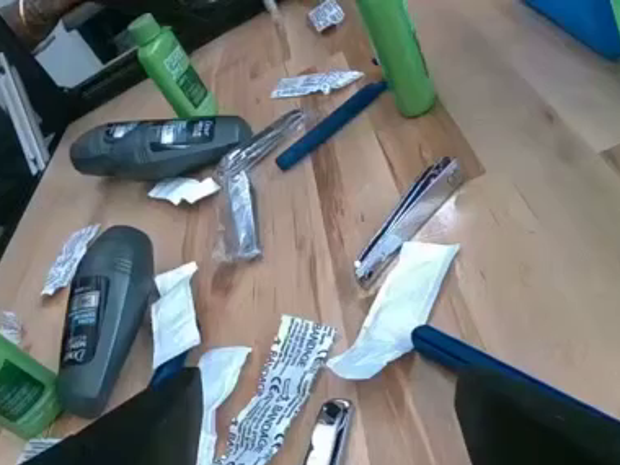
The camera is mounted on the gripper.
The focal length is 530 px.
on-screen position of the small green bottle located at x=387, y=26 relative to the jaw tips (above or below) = above
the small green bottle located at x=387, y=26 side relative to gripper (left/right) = right
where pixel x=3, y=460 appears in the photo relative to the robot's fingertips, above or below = below
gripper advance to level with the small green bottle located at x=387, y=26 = 22.5 centimeters
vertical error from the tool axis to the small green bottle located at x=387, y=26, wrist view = up 9.1 centimeters
